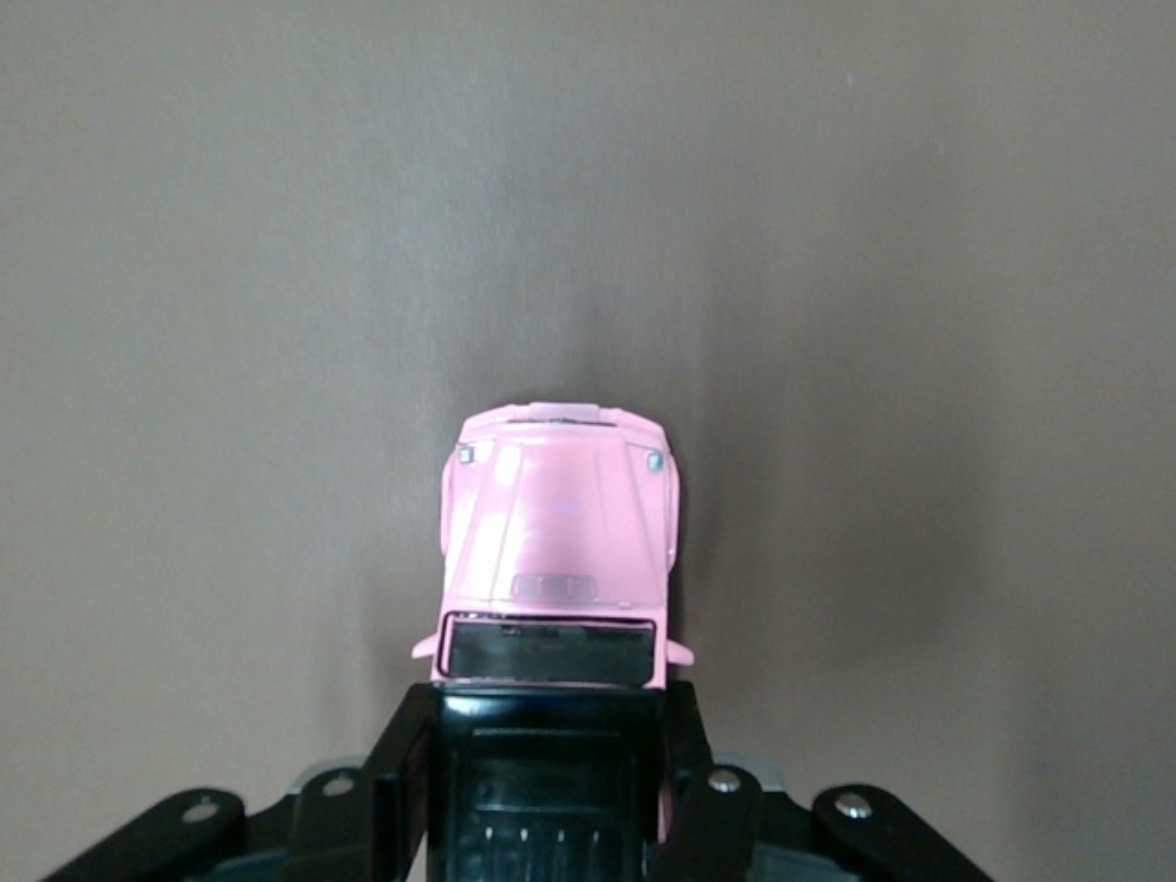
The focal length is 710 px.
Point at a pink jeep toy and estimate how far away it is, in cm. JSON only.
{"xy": [557, 491], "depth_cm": 14.2}
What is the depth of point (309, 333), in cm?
17.0
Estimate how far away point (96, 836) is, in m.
0.18
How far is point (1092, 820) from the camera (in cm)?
17.6
